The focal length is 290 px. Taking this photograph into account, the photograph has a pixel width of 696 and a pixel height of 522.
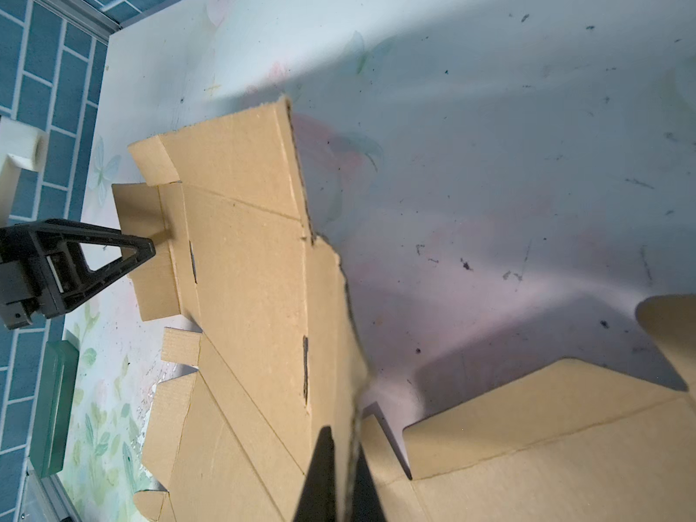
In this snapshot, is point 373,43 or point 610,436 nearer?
point 610,436

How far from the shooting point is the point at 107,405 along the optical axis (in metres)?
0.40

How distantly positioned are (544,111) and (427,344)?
0.14 metres

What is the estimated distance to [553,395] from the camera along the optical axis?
0.466 feet

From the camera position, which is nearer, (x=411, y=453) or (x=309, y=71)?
(x=411, y=453)

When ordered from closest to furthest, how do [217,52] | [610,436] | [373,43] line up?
[610,436] → [373,43] → [217,52]

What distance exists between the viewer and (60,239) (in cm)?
21.7

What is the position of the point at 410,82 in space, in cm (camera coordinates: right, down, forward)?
(4.4, -11.8, 21.6)

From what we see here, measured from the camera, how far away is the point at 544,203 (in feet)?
0.55

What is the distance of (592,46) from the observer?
16.7cm

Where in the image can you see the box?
(248, 252)

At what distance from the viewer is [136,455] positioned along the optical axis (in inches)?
13.72

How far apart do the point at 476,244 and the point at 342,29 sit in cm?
20.2

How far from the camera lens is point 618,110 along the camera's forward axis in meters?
0.16

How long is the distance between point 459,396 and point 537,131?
15.1 cm

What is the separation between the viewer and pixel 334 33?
0.839 feet

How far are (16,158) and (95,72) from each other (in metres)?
0.48

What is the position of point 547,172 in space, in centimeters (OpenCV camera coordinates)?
(11.0, -4.6, 17.0)
